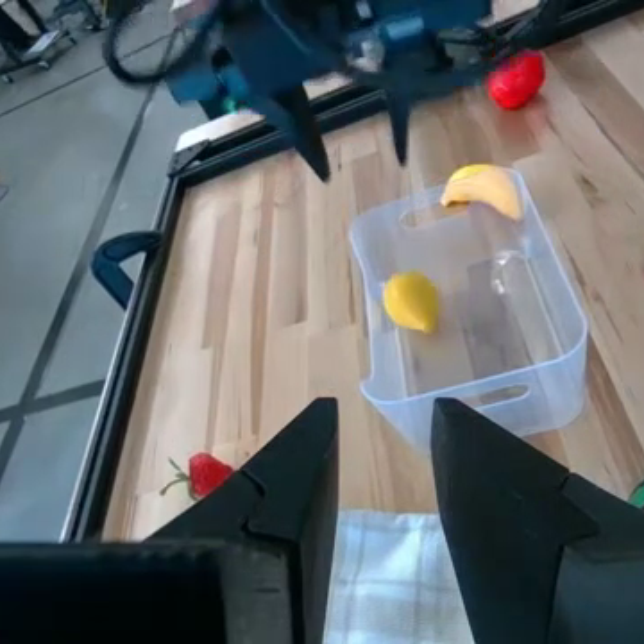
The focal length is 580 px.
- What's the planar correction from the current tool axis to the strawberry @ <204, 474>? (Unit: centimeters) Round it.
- The sideways and vertical offset from the gripper's axis to the strawberry @ <204, 474> is 12 cm left and 21 cm down.
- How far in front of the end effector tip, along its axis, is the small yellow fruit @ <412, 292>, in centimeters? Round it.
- 36 cm.
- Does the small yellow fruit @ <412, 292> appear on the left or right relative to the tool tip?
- The answer is right.
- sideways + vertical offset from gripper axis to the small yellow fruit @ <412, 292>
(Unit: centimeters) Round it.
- To line the gripper up with the small yellow fruit @ <412, 292> in its own frame, it should move 5 cm right and 8 cm down.
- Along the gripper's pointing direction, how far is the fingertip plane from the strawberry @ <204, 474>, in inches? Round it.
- 12 in along the approach axis.
